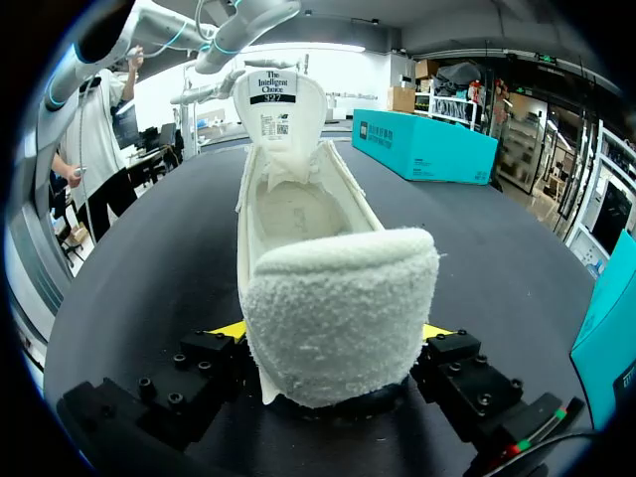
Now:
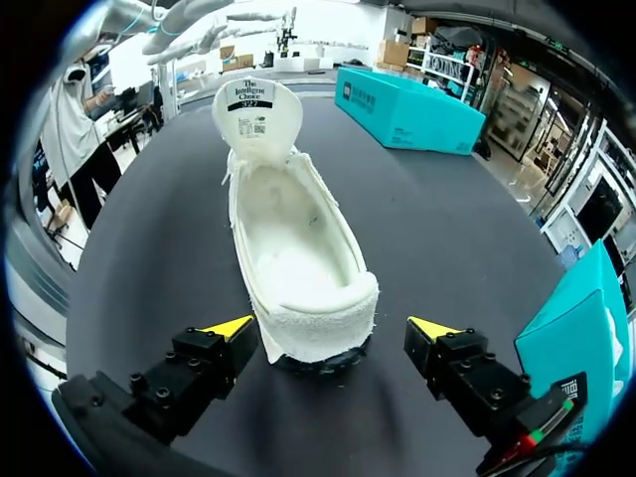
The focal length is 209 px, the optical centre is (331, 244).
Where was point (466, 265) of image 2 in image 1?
[509, 283]
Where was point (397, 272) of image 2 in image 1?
[441, 295]
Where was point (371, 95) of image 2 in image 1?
[388, 130]
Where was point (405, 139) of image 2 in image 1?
[426, 170]
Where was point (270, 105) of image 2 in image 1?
[294, 99]
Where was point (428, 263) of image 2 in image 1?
[472, 284]
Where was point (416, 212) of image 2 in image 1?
[449, 235]
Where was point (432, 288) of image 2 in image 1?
[481, 309]
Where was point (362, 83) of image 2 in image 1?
[378, 120]
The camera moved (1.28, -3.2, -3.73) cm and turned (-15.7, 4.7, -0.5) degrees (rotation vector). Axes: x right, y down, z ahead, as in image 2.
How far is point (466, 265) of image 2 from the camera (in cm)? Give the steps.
Same point in image 1: (509, 283)
Lens distortion: too large to triangulate
Depth by eye ~ 23.3 cm
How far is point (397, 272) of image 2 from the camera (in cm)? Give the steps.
Same point in image 1: (441, 295)
Lens distortion: too large to triangulate
Depth by eye ~ 22.0 cm
